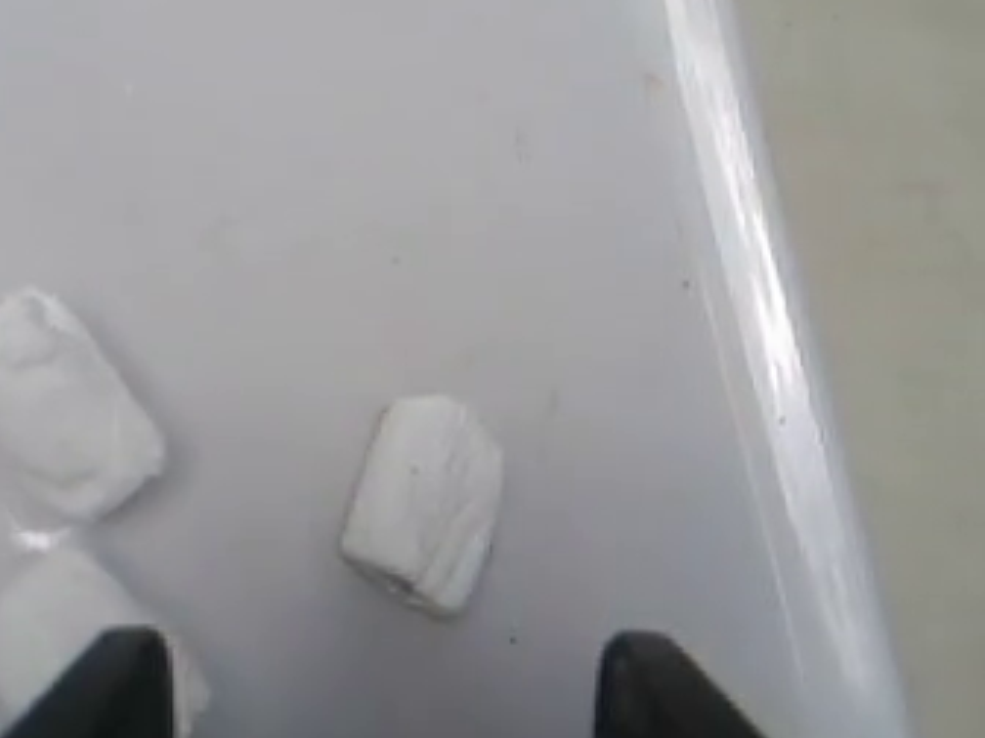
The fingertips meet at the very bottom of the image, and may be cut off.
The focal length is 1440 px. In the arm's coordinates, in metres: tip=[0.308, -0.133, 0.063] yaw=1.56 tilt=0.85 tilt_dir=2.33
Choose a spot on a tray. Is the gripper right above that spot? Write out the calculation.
Tray: pixel (763, 323)
Spot straight below the gripper: (18, 698)
Gap right in the picture: about 0.143 m
Gap up in the picture: about 0.065 m
Picture right, in the arm's axes = (cos(yaw), sin(yaw)) = (cos(1.56), sin(1.56)) = (0.011, 1.000)
Picture up, in the arm's axes = (-sin(yaw), cos(yaw)) = (-1.000, 0.011)
Move = gap right * picture right + gap up * picture up = 0.143 * (0.011, 1.000) + 0.065 * (-1.000, 0.011) = (-0.063, 0.144) m
Goal = tip + move = (0.308, -0.133) + (-0.063, 0.144) = (0.245, 0.011) m
Distance to move = sqrt((-0.063)^2 + 0.144^2) = 0.157 m
Lined up (within 0.02 m)? 0.157 >= 0.02, so no
